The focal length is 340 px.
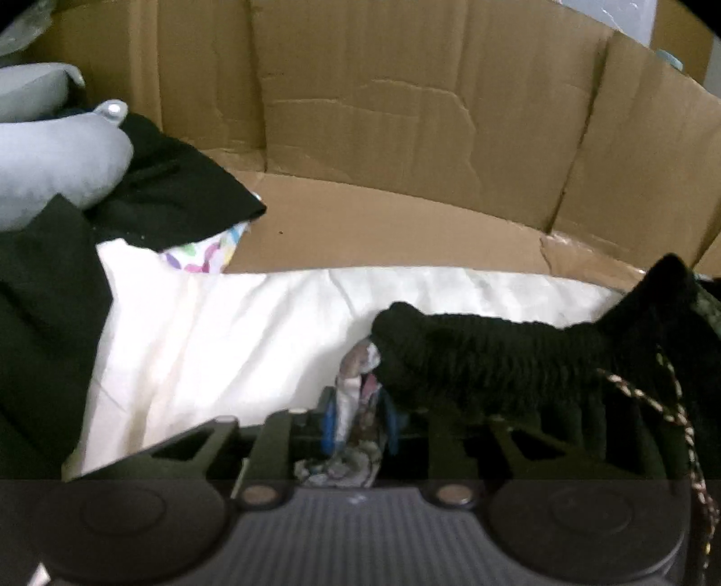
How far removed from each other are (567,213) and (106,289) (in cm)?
36.9

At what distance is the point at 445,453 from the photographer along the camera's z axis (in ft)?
0.249

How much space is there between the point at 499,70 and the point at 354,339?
0.229 m

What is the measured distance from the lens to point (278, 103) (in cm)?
21.8

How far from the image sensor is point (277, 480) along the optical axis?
2.51 inches

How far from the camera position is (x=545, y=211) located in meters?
0.285

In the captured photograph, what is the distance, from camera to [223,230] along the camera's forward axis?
0.206 metres

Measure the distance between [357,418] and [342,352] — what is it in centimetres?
6.1

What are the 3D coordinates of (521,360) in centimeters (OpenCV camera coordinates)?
(8.2, 2.1, 15.5)

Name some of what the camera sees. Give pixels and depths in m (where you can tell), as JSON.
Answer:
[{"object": "black knit garment", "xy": [495, 360], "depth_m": 0.154}, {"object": "grey-blue garment", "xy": [49, 157]}, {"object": "braided drawstring", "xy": [676, 419]}, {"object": "large cardboard box", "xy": [405, 112], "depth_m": 0.226}, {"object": "white cloth", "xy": [225, 338], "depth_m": 0.181}]

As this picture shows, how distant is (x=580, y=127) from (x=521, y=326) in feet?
0.665

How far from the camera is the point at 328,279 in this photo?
21.4 centimetres

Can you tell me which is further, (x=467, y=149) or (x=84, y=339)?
(x=467, y=149)

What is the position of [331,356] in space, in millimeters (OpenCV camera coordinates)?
(-15, 20, 181)

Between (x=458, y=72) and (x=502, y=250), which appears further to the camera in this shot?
(x=502, y=250)

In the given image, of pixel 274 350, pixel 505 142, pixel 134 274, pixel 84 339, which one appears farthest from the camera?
pixel 505 142

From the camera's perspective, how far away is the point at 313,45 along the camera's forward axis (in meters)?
0.182

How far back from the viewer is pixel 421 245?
251 mm
